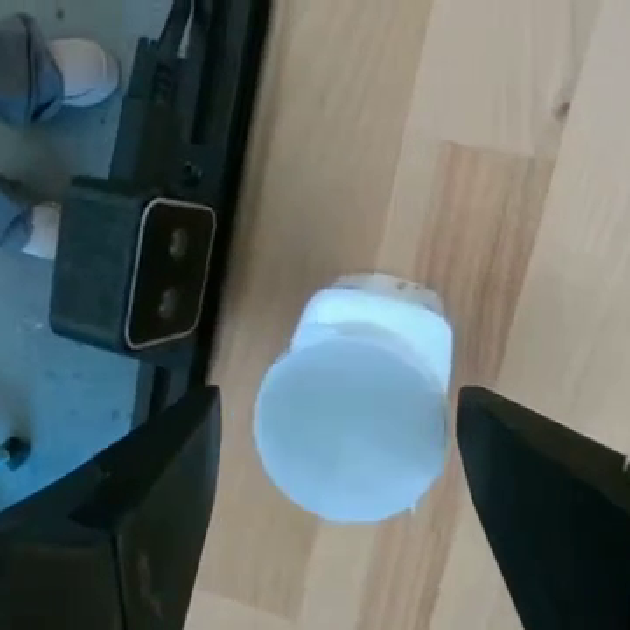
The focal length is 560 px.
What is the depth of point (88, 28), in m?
1.051
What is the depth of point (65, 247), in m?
0.154
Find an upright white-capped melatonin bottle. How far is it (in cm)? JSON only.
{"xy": [356, 420], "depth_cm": 11.2}
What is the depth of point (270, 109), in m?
0.190
